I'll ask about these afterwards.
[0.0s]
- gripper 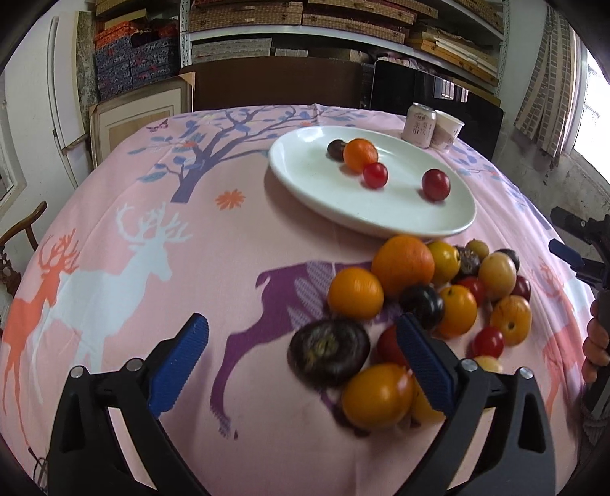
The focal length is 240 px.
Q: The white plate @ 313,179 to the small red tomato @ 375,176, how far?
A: approximately 71mm
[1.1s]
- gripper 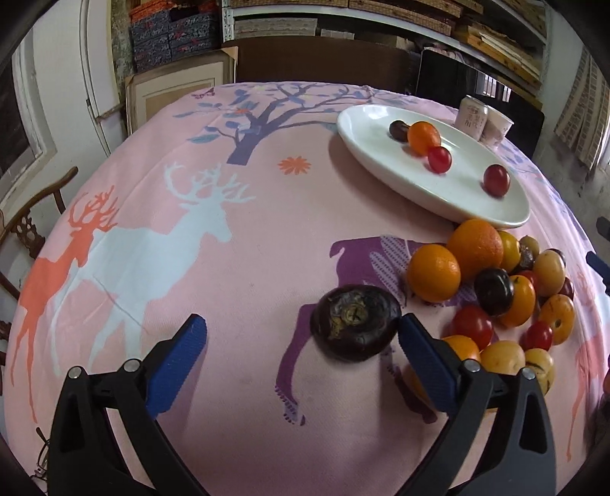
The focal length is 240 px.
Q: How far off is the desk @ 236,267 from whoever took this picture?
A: approximately 146mm
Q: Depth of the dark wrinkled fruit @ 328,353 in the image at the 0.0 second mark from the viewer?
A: approximately 119mm
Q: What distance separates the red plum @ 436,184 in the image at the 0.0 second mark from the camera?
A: approximately 237mm
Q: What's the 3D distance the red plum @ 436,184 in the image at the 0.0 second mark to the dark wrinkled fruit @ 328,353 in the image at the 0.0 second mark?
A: approximately 230mm
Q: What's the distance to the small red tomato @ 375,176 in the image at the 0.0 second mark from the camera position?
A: approximately 243mm
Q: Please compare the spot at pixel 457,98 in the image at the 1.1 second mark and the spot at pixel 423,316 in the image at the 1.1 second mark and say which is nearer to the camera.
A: the spot at pixel 423,316 in the image at the 1.1 second mark
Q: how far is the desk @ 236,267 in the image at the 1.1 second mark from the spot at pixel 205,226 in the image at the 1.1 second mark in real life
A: approximately 47mm
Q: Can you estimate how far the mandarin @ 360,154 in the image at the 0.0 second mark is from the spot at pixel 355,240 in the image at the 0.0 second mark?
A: approximately 115mm
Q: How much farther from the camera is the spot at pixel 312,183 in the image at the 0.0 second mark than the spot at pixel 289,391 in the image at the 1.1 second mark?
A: 146mm
